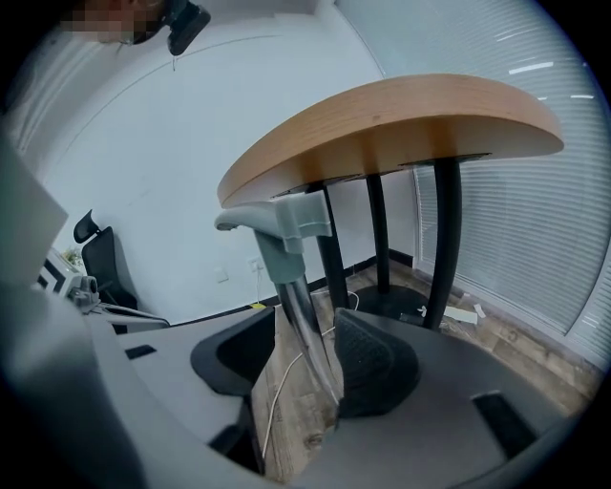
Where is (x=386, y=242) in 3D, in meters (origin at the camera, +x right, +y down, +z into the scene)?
(0.440, -0.005, 0.764)

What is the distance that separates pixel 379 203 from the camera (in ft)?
2.264

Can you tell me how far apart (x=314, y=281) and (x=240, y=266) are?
1.799 ft

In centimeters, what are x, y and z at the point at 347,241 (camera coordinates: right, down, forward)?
(29.0, -1.4, 107.2)

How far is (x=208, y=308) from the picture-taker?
870 mm

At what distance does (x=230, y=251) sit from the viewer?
2.783ft

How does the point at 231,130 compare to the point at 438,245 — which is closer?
the point at 438,245

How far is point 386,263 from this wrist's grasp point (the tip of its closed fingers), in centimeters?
85.0

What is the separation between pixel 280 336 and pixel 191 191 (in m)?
1.016

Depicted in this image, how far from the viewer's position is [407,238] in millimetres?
1015

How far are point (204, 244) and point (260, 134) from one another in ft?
2.539

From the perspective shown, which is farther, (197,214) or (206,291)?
(206,291)

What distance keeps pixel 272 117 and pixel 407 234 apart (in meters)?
1.270

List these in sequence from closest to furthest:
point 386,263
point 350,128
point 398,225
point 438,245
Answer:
point 350,128 < point 438,245 < point 386,263 < point 398,225

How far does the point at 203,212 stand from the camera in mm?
755

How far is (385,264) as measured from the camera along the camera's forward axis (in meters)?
0.810

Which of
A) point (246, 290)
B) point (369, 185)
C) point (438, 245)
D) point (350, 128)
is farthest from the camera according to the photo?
point (246, 290)

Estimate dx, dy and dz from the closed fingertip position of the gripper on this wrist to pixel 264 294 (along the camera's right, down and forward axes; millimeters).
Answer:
(-307, 317, 870)

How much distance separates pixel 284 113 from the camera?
2.453 feet

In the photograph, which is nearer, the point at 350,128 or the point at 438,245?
the point at 350,128

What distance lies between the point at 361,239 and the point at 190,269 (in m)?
1.257

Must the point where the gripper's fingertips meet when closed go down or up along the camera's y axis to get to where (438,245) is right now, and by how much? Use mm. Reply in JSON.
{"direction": "up", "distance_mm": 44}

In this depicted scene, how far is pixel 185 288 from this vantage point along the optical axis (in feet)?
2.613

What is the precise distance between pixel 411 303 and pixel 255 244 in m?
1.020

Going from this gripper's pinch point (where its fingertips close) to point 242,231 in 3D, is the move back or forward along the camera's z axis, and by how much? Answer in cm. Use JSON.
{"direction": "forward", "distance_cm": 74.1}

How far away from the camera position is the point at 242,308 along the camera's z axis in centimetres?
94.0

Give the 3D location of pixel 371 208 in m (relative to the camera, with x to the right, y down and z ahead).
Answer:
(0.339, -0.185, 0.728)
